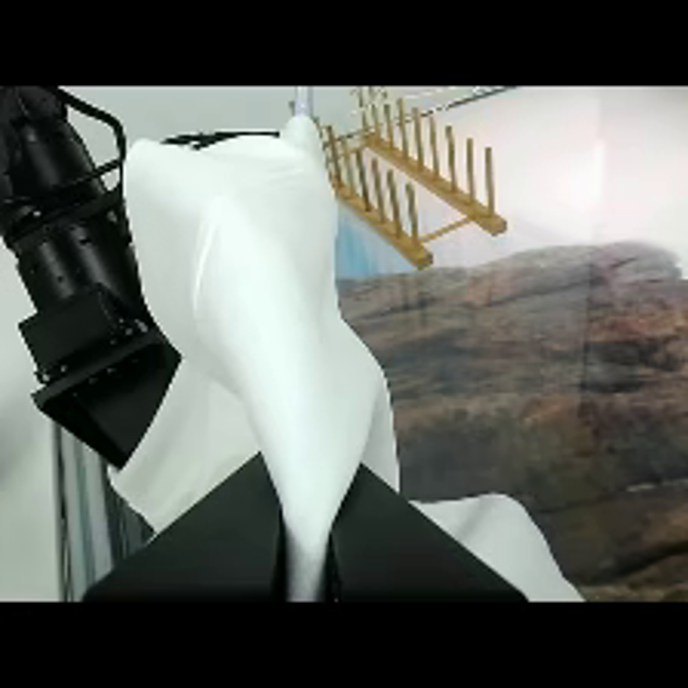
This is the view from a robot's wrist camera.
The depth of the spot at pixel (x=47, y=582) is 60.5 centimeters.
The spot at pixel (x=75, y=517) appears at a camera distance of 65.8 centimeters.
Measured from the camera, the spot at pixel (x=62, y=511) is 66.7 centimeters away.
In this image, the depth of the spot at pixel (x=440, y=290) is roughly 82.7 centimeters.
From where the picture was taken, the spot at pixel (x=499, y=363) is about 71.5 centimeters away.
In this image, the spot at pixel (x=19, y=437) is behind the spot at pixel (x=59, y=548) by roughly 12.3 centimeters.
The spot at pixel (x=19, y=437) and the spot at pixel (x=62, y=511) are 13.1 centimeters apart.
